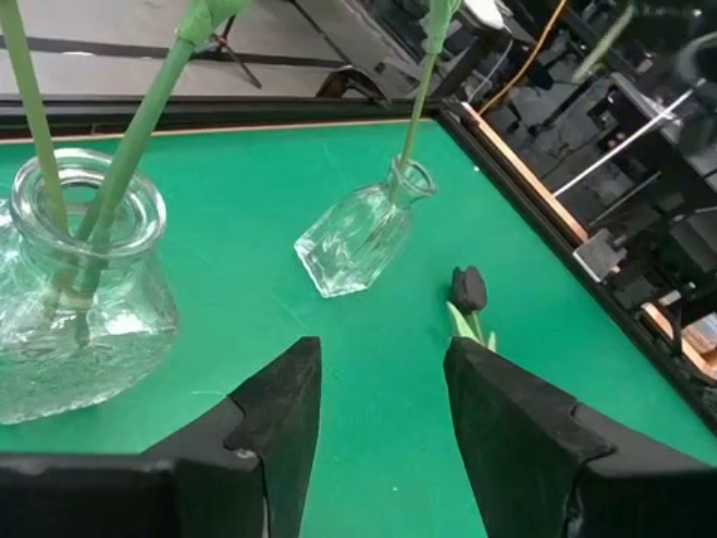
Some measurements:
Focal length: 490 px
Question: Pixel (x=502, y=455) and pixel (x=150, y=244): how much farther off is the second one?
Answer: About 7.4 centimeters.

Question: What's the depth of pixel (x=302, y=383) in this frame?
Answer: About 8.0 centimeters from the camera.

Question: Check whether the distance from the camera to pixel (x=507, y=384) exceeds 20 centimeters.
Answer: No.

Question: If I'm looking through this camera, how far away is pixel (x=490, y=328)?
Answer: It's 48.1 centimeters away.

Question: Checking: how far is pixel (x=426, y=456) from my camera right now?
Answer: I'd say 33.6 centimeters.

